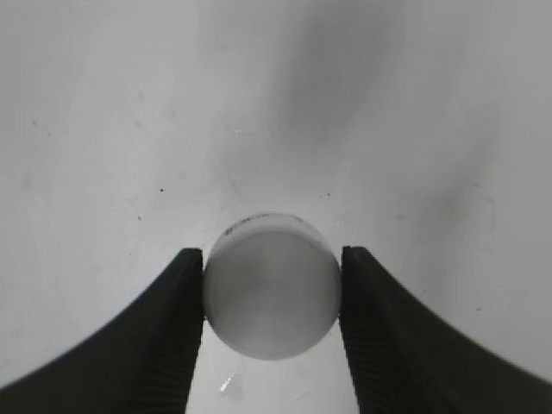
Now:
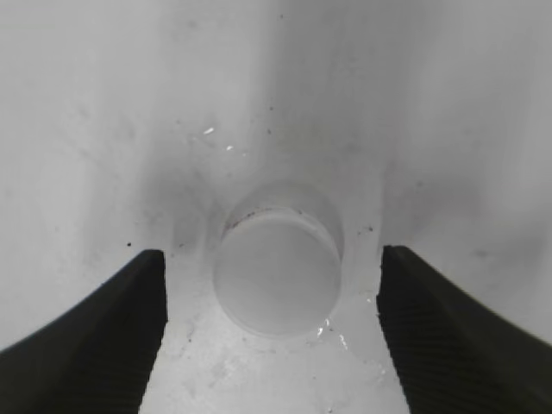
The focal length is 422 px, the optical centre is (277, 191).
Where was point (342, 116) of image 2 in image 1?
[323, 113]
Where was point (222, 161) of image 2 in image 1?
[238, 136]
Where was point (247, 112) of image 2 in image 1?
[259, 104]
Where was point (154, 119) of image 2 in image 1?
[195, 102]
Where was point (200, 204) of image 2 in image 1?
[219, 165]
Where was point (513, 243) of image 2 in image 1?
[429, 211]
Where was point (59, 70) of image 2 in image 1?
[134, 62]
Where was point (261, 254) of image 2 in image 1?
[258, 204]
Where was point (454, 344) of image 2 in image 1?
on the gripper
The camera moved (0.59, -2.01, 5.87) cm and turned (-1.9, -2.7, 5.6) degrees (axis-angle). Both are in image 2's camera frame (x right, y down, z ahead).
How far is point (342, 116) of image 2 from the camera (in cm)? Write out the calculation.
In image 1: (323, 113)
Lens distortion: small
Corrected for the turn = (323, 113) rotated by (1.9, 2.7, -5.6) degrees = (335, 93)
Parallax in y = 93 - 116 = -23 px
Pixels from centre = 93 - 191 = -98 px
Depth = (focal length * move down - pixels from centre * move ahead) / parallax = (422 * (-2.01) - (-98) * 5.87) / (-23) = (-848.22 - (-575.26)) / (-23) = -272.96 / (-23) = 11.9 cm
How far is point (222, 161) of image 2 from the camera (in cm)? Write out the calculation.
In image 1: (238, 136)
Lens distortion: small
Corrected for the turn = (238, 136) rotated by (1.9, 2.7, -5.6) degrees = (252, 125)
Parallax in y = 125 - 161 = -36 px
Pixels from centre = 125 - 191 = -66 px
Depth = (focal length * move down - pixels from centre * move ahead) / parallax = (422 * (-2.01) - (-66) * 5.87) / (-36) = (-848.22 - (-387.42)) / (-36) = -460.8 / (-36) = 12.8 cm
